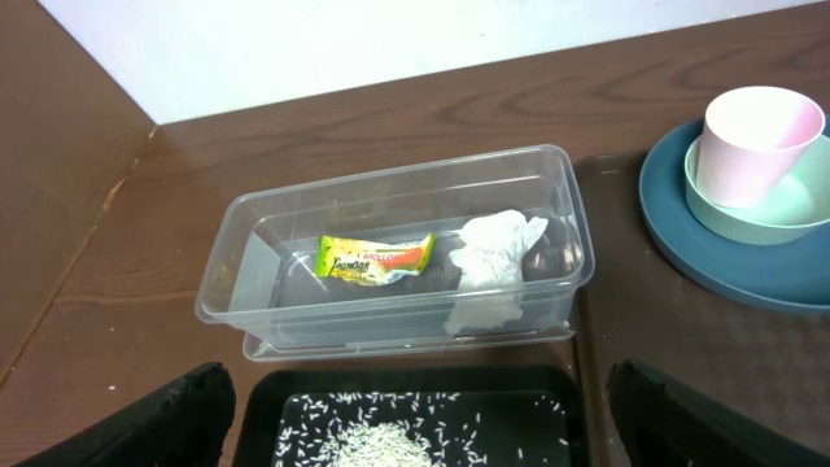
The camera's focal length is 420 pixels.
- measured fingertip distance to the dark blue plate seen at (773,278): 15.1 inches
- fingertips to the mint-green bowl seen at (787,200) along approach axis: 10.8 inches
- the pink cup seen at (765,121) left or right of hand: Right
- fingertip plane to the pink cup seen at (765,121): 11.3 inches
- the mint-green bowl seen at (787,200) lateral displacement: 12.9 inches to the right
